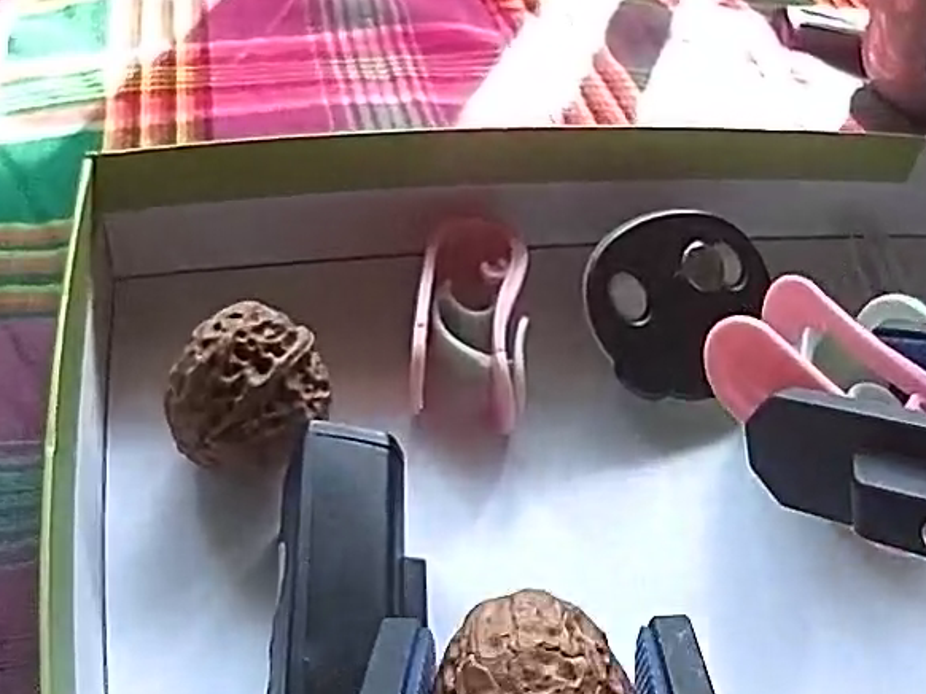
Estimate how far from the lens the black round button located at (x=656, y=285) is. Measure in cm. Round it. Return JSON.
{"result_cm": 20}

